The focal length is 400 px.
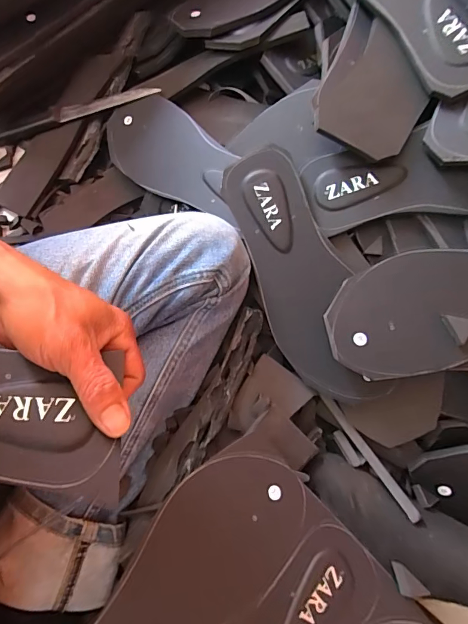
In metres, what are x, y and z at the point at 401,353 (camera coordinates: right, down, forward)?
(0.142, 0.033, 0.365)

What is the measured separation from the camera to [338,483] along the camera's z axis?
1.310ft

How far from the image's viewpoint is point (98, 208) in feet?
1.55

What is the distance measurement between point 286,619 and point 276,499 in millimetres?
80

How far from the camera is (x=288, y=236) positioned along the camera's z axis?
1.258ft

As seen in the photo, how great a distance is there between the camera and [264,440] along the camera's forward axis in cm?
37.2

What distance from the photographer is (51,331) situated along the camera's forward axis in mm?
214

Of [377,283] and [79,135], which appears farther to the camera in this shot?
[79,135]

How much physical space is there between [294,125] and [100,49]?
11.60 inches

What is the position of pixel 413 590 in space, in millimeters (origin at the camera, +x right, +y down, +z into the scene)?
(142, 224, 367)

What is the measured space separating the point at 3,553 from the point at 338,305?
368mm

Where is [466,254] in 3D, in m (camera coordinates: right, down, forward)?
(0.195, -0.051, 0.358)

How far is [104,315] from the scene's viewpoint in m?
0.24

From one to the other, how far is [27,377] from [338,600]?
0.986 feet

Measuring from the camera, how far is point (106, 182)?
475 millimetres

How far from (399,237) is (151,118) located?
1.017 ft

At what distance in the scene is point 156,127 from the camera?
1.480ft

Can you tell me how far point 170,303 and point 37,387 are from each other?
0.14 meters

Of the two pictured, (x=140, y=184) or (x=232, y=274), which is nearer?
(x=232, y=274)

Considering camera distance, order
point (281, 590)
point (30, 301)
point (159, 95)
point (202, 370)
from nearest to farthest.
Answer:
point (30, 301) → point (281, 590) → point (202, 370) → point (159, 95)

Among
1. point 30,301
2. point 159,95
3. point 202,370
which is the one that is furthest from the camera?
point 159,95

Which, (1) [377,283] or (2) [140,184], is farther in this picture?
(2) [140,184]

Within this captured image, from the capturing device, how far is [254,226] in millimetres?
387
